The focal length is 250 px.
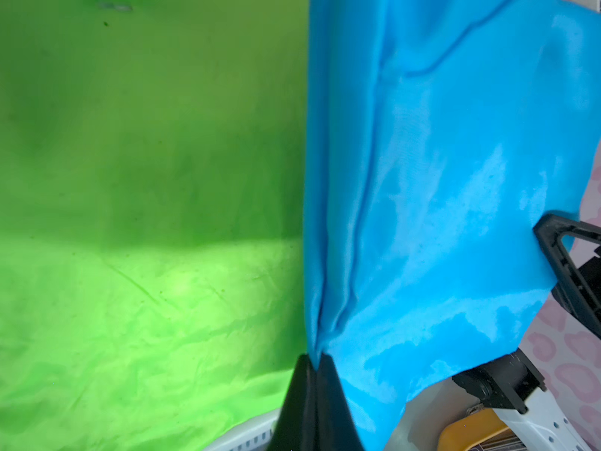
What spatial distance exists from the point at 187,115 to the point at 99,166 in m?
0.038

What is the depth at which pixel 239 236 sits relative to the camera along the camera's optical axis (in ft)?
0.446

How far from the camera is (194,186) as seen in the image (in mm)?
118

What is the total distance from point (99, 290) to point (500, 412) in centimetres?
49.8

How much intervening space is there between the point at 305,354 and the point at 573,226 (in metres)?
0.198

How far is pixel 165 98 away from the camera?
10.4cm

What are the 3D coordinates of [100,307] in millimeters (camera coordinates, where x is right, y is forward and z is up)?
(-89, 119, -35)

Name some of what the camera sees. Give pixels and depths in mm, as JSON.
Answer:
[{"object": "green raincoat", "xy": [118, 234], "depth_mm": 112}]

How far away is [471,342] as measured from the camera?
0.180 metres

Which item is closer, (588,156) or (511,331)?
(588,156)

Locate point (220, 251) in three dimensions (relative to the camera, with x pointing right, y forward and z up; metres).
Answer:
(-0.041, 0.134, -0.013)

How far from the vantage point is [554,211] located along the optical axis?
0.522 feet

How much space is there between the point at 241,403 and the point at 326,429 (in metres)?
0.140

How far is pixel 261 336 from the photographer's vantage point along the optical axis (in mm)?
164

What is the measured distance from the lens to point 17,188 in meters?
0.095

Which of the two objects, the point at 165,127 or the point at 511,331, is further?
the point at 511,331

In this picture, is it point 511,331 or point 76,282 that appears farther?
point 511,331

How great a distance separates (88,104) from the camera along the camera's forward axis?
9.5 centimetres
